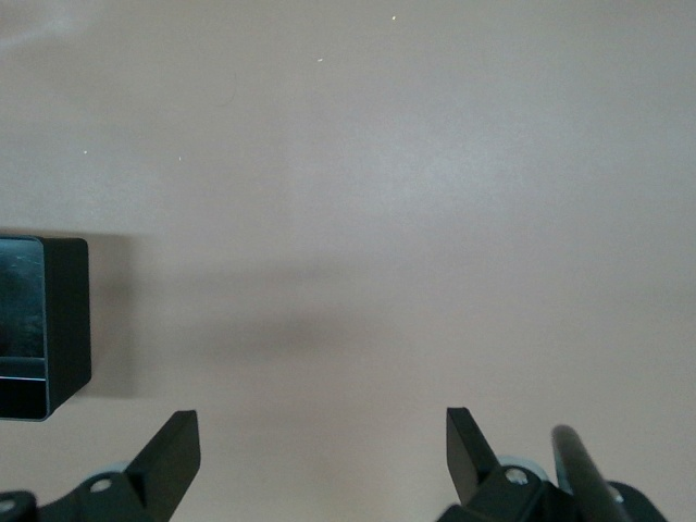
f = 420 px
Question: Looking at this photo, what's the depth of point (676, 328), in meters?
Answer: 0.607 m.

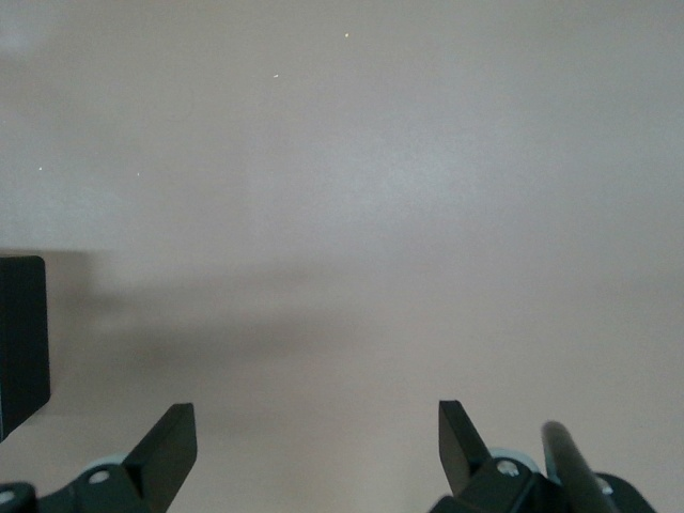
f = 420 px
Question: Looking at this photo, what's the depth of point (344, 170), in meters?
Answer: 0.594 m.

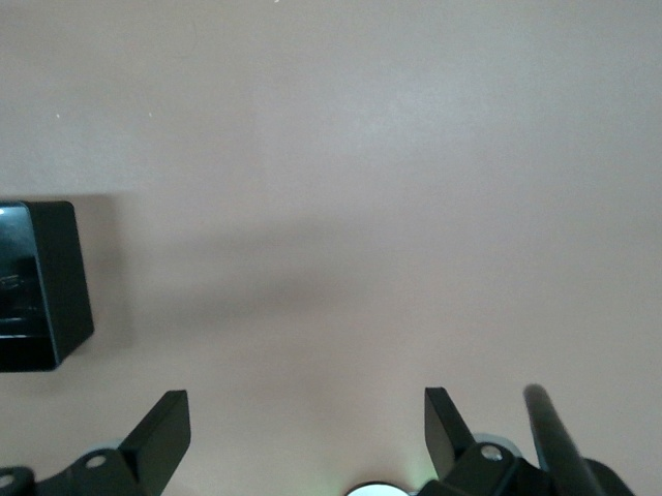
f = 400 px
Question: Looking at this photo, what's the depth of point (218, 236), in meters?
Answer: 0.616 m.

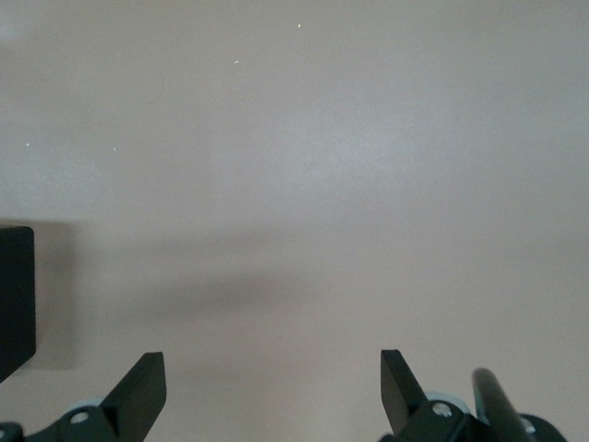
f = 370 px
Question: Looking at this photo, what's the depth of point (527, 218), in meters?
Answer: 0.609 m.

